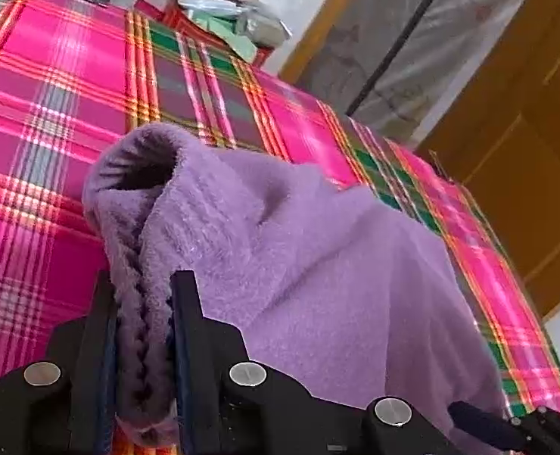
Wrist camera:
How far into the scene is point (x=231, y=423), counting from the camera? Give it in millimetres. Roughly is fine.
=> 76 millimetres
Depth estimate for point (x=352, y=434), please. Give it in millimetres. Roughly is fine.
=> 77 millimetres
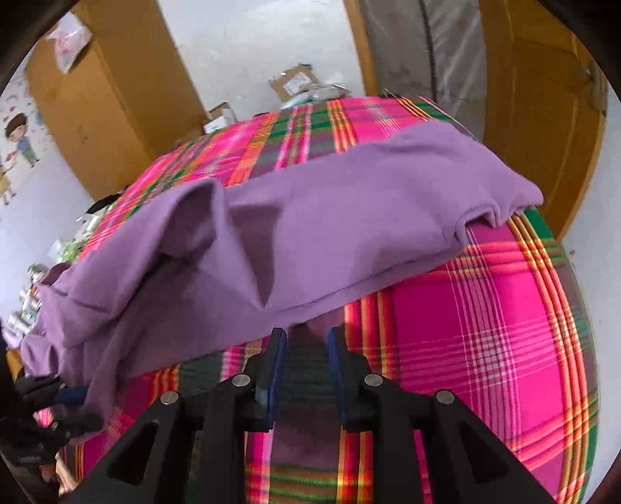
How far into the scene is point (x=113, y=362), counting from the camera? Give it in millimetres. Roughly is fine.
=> 132 millimetres
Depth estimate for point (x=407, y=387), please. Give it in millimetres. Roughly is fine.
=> 106 millimetres
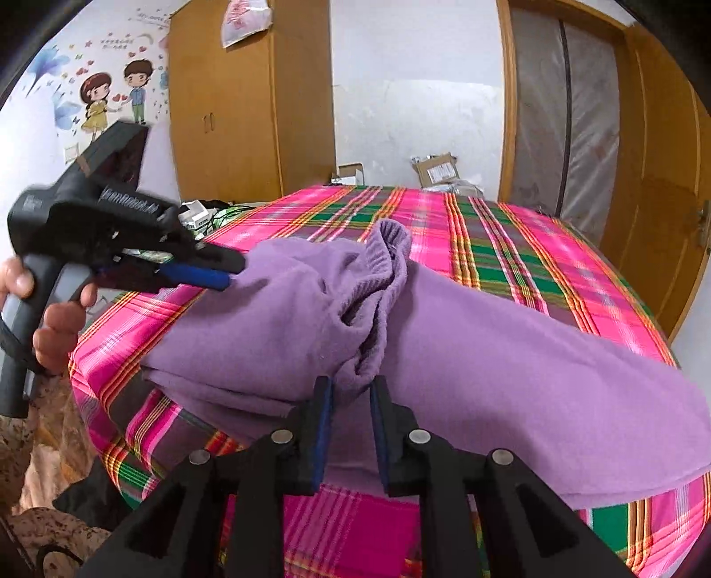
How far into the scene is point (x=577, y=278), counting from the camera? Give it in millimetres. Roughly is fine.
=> 288 millimetres
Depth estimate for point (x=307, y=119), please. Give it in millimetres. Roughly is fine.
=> 1106 millimetres
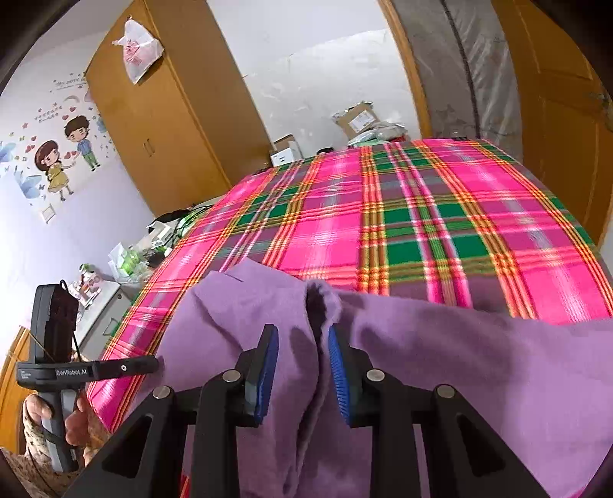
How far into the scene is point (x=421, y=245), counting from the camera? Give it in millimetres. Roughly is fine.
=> 234 millimetres
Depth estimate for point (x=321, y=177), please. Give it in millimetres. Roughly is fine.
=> 478 millimetres
